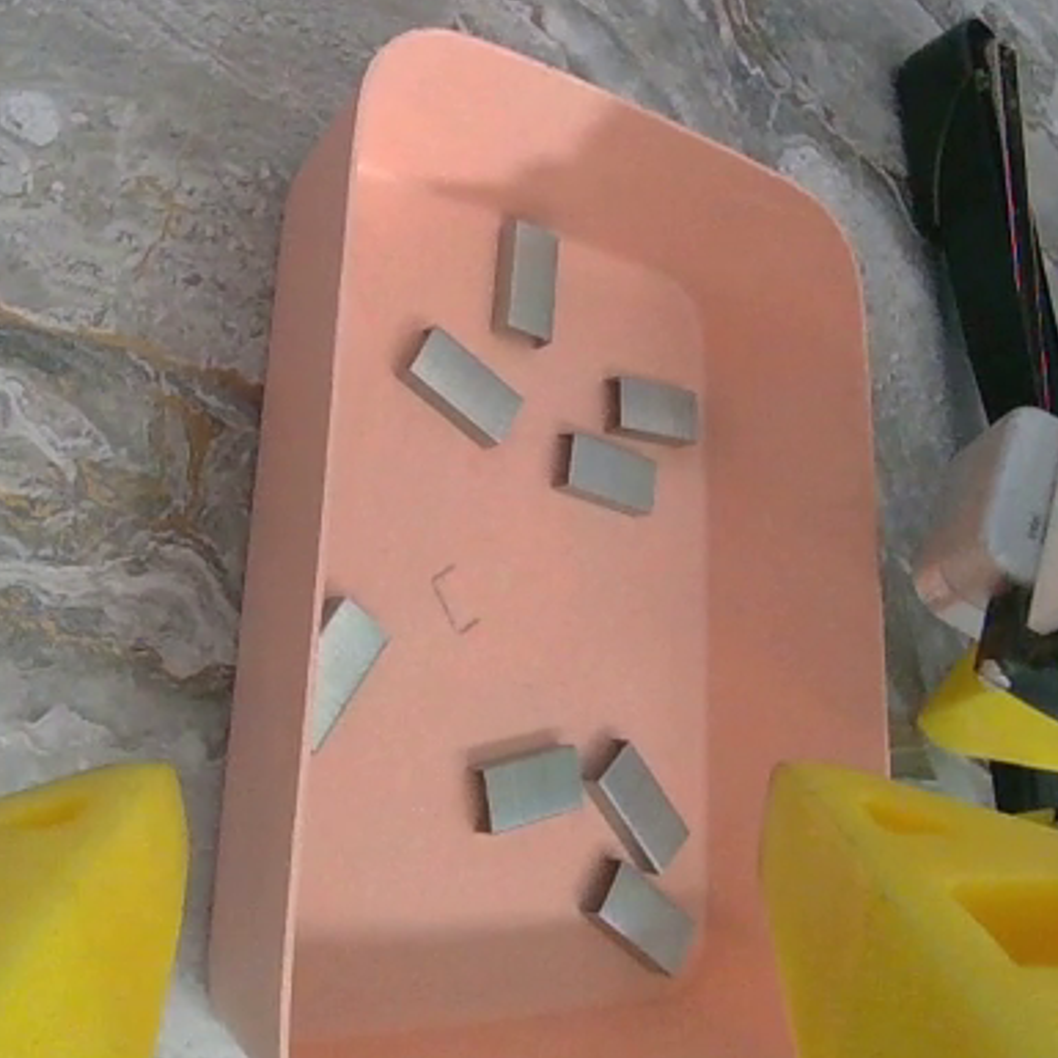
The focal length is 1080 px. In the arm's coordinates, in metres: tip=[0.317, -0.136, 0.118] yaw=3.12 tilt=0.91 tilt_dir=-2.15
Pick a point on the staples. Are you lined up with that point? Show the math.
Staples: at (608, 474)
Where the gripper would land if it went straight down: (117, 782)
Offset right in the picture ~ 0.102 m
Offset up in the picture ~ 0.064 m
Picture right, in the arm's axes = (cos(yaw), sin(yaw)) = (cos(3.12), sin(3.12)) = (-1.000, 0.022)
Picture up, in the arm's axes = (-sin(yaw), cos(yaw)) = (-0.022, -1.000)
Move = offset right * picture right + offset up * picture up = 0.102 * (-1.000, 0.022) + 0.064 * (-0.022, -1.000) = (-0.103, -0.062) m
Goal = tip + move = (0.317, -0.136) + (-0.103, -0.062) = (0.214, -0.198) m
Length of the move = sqrt((-0.103)**2 + (-0.062)**2) = 0.120 m
Lined up (within 0.02 m)? 0.120 >= 0.02, so no
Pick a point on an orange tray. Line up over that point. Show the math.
Orange tray: at (748, 583)
Where the gripper would land if it went straight down: (117, 782)
Offset right in the picture ~ 0.138 m
Offset up in the picture ~ 0.041 m
Picture right, in the arm's axes = (cos(yaw), sin(yaw)) = (cos(3.12), sin(3.12)) = (-1.000, 0.022)
Picture up, in the arm's axes = (-sin(yaw), cos(yaw)) = (-0.022, -1.000)
Move = offset right * picture right + offset up * picture up = 0.138 * (-1.000, 0.022) + 0.041 * (-0.022, -1.000) = (-0.139, -0.038) m
Goal = tip + move = (0.317, -0.136) + (-0.139, -0.038) = (0.178, -0.174) m
Length of the move = sqrt((-0.139)**2 + (-0.038)**2) = 0.144 m
Lined up to begin with (within 0.02 m)? 0.144 >= 0.02, so no
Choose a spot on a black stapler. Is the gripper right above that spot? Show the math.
Black stapler: at (987, 212)
Where the gripper would land if it went straight down: (117, 782)
Offset right in the picture ~ 0.245 m
Offset up in the picture ~ 0.161 m
Picture right, in the arm's axes = (cos(yaw), sin(yaw)) = (cos(3.12), sin(3.12)) = (-1.000, 0.022)
Picture up, in the arm's axes = (-sin(yaw), cos(yaw)) = (-0.022, -1.000)
Move = offset right * picture right + offset up * picture up = 0.245 * (-1.000, 0.022) + 0.161 * (-0.022, -1.000) = (-0.249, -0.156) m
Goal = tip + move = (0.317, -0.136) + (-0.249, -0.156) = (0.068, -0.292) m
Length of the move = sqrt((-0.249)**2 + (-0.156)**2) = 0.294 m
Lined up (within 0.02 m)? 0.294 >= 0.02, so no
